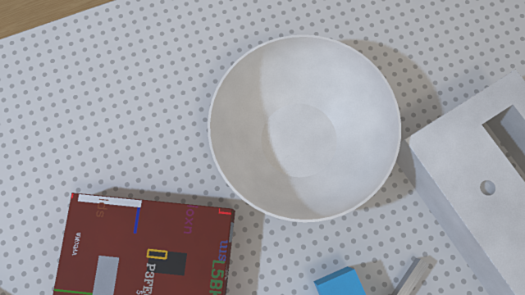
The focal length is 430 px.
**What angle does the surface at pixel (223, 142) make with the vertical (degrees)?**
31°

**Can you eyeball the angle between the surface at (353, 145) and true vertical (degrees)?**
51°

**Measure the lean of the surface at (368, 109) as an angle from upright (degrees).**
38°

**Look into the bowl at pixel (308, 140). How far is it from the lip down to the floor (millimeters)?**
56 mm

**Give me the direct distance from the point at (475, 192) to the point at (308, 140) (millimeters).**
142 mm

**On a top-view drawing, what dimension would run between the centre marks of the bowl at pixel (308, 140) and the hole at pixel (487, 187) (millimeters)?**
151 mm

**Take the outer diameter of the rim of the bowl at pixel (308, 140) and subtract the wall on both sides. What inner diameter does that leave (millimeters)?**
147 mm

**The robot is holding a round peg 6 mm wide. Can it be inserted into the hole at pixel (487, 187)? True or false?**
True

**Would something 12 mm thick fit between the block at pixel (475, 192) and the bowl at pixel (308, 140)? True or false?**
False

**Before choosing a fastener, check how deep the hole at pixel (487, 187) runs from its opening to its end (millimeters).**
7 mm

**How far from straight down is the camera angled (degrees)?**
11°

